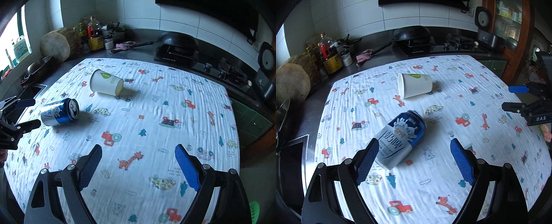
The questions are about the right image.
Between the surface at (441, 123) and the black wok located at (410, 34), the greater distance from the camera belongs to the black wok located at (410, 34).
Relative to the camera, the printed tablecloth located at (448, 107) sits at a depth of 27.6 centimeters.
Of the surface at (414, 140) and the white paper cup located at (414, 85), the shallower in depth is the surface at (414, 140).
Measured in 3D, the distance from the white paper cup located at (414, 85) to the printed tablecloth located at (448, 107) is 10.6 centimeters.
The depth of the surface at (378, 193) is 15.2 centimeters.
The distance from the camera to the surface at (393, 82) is 35.5 centimeters.
